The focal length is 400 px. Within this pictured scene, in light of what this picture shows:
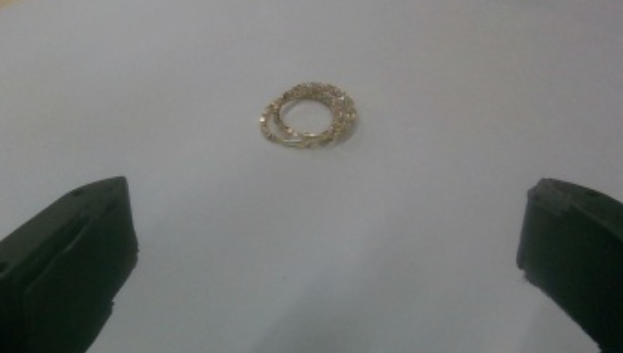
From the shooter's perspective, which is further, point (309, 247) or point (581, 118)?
point (581, 118)

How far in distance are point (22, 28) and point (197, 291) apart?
29.4 cm

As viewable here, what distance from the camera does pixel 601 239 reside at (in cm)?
7.3

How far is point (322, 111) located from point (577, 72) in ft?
0.475

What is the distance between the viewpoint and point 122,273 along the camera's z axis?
8.2cm

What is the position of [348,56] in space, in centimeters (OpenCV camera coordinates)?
(2.3, -7.6, 25.1)

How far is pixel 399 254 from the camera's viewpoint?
0.166 m

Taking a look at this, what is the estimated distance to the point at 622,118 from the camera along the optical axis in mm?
207

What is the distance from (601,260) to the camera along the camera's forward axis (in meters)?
0.074

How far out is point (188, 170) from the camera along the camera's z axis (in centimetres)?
19.9

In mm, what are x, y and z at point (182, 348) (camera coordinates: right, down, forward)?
(-48, 63, 145)

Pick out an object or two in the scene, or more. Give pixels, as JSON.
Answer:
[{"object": "rings", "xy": [309, 114]}]

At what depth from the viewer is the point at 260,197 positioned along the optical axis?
0.186 meters

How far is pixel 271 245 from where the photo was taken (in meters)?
0.170

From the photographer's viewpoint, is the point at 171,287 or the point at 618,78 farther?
the point at 618,78

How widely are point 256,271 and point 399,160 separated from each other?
0.283ft

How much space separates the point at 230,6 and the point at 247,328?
0.809 ft

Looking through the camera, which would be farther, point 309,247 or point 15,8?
point 15,8
